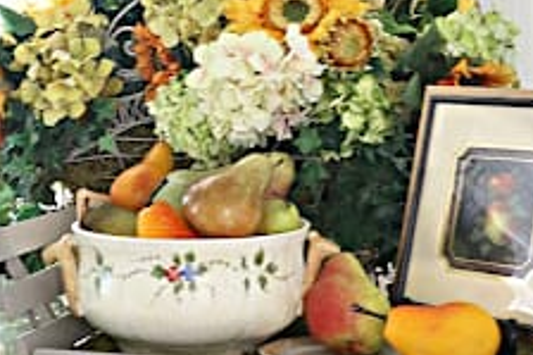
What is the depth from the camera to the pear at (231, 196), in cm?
109.2
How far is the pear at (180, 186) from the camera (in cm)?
113.0
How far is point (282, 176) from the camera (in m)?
1.146
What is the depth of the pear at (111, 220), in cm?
114.9
